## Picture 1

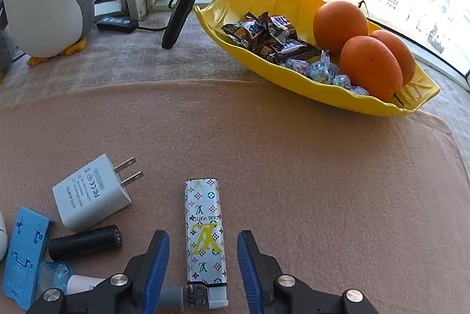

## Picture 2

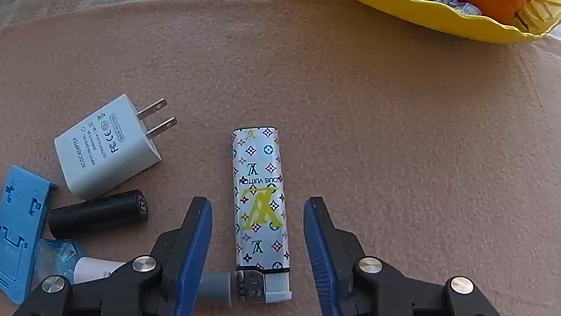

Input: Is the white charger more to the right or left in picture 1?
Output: left
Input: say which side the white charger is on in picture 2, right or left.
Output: left
